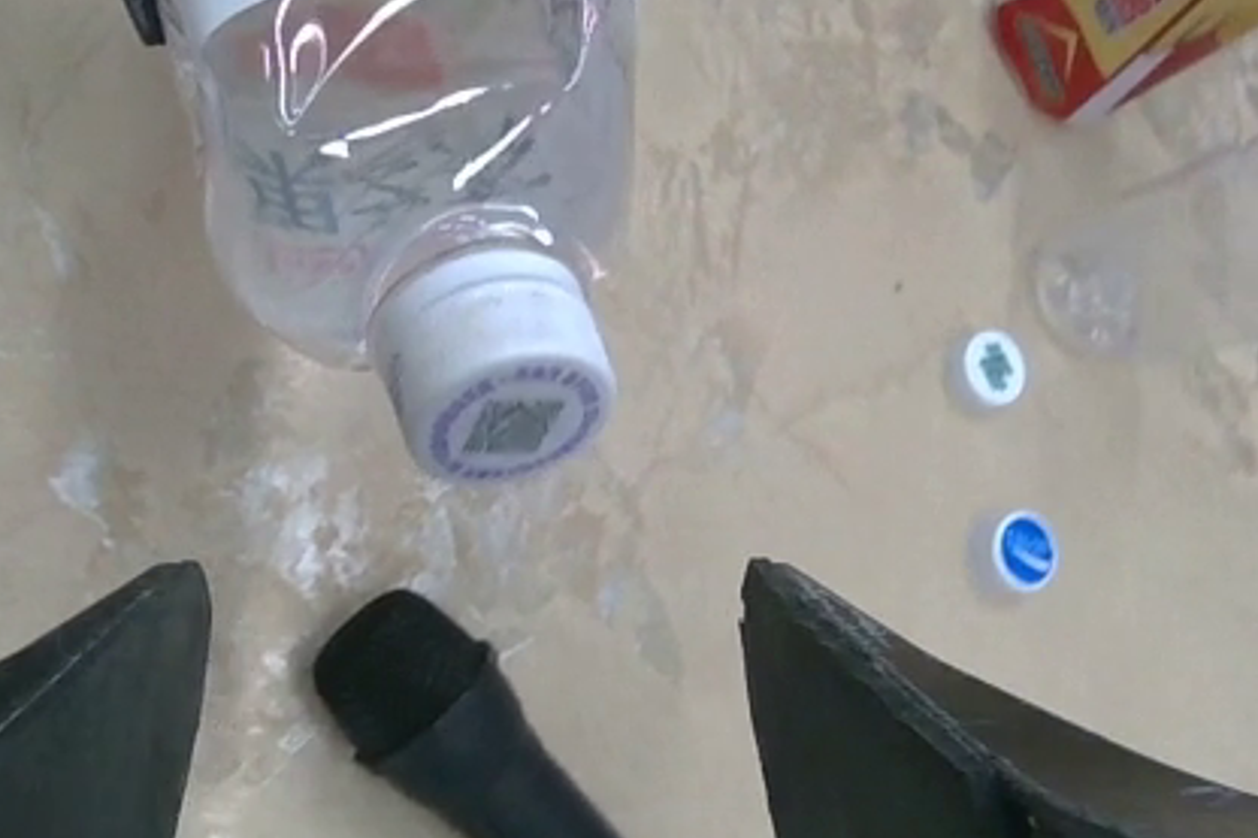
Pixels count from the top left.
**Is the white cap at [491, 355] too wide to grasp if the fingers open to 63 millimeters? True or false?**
False.

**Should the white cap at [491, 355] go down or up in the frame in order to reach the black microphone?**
down

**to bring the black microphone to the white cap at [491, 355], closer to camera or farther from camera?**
closer

